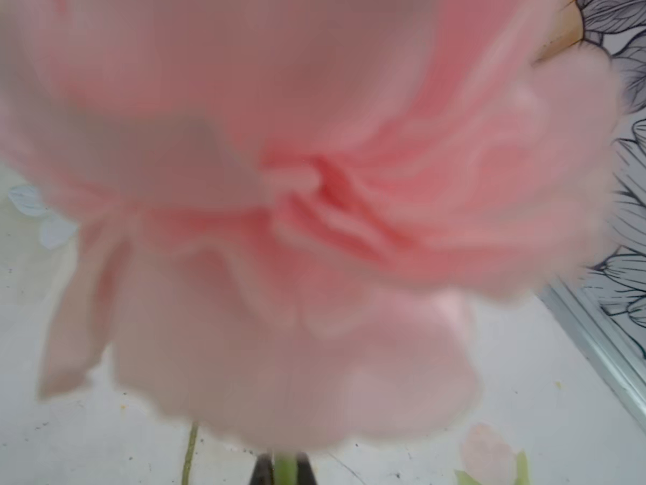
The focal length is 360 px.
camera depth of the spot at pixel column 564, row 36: 33 cm
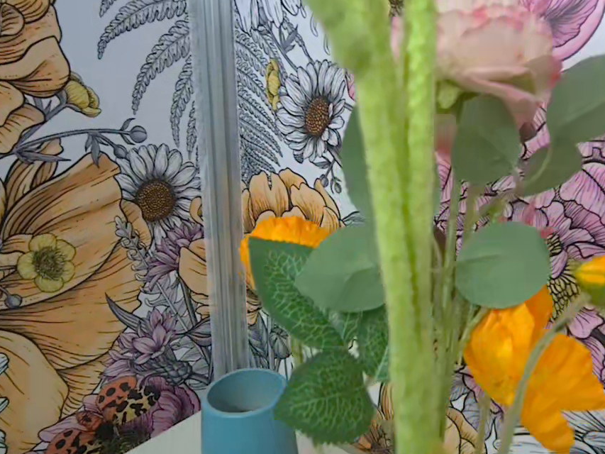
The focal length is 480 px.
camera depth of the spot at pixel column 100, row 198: 66 cm
